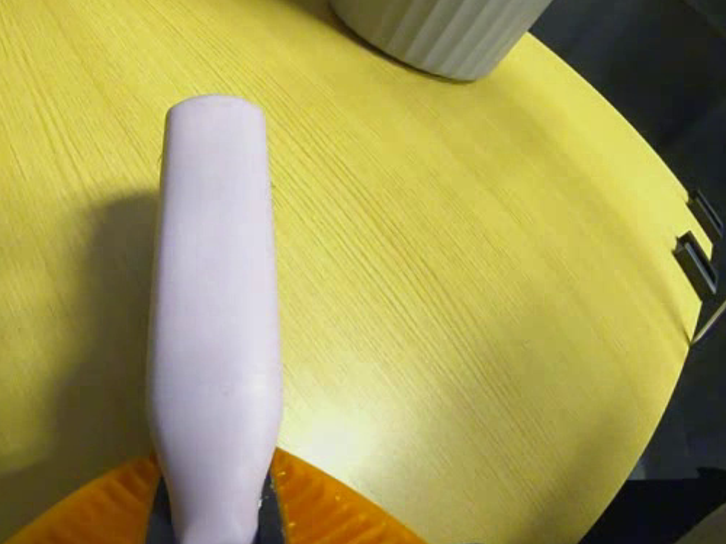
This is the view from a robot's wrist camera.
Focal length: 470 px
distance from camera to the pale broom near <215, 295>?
10.7 centimeters
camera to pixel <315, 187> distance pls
21.5 centimeters
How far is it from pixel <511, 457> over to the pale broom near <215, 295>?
17.9 centimeters
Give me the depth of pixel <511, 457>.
20.6 centimeters
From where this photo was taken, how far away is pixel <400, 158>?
24.9 centimeters
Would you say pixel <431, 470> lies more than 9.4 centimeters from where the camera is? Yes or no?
yes
